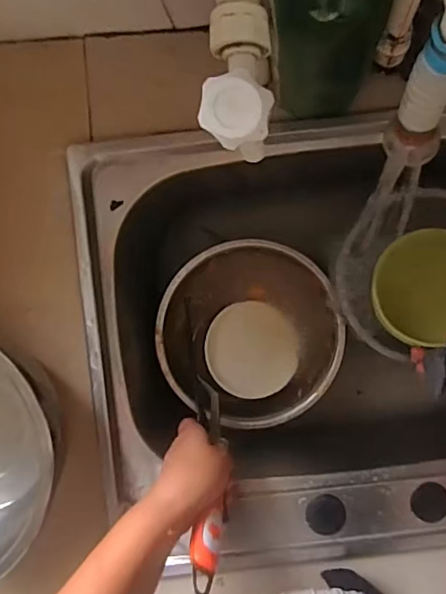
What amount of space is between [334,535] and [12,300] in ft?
1.293

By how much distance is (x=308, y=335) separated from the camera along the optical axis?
63.3cm

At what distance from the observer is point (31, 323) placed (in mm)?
542

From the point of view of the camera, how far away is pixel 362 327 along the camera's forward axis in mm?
567

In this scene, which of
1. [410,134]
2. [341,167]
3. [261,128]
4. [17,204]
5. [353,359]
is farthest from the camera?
[353,359]

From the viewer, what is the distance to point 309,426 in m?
0.627

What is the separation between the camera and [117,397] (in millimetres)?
526

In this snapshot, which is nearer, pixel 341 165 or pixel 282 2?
pixel 282 2

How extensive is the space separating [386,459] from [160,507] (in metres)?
0.279

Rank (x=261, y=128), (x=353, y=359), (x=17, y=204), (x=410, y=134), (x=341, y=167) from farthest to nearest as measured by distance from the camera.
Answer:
1. (x=353, y=359)
2. (x=341, y=167)
3. (x=17, y=204)
4. (x=410, y=134)
5. (x=261, y=128)

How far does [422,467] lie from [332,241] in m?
0.272

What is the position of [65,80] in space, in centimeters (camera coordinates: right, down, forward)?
(-15.0, -21.2, 52.6)

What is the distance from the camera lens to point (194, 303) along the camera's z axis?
60.7 cm

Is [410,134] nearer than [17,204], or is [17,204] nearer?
[410,134]

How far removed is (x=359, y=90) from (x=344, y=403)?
1.213 ft

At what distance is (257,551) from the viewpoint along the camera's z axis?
50.6cm

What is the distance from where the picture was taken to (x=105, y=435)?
20.61 inches

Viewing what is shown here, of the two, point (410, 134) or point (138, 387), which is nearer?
point (410, 134)

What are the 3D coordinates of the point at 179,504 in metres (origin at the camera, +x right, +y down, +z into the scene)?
(-0.030, 0.157, 0.400)

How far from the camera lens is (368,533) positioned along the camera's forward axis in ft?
1.654

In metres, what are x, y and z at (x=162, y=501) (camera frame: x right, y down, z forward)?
(-0.043, 0.154, 0.400)

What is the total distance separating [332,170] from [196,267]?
7.72 inches

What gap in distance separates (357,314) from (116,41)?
374 millimetres
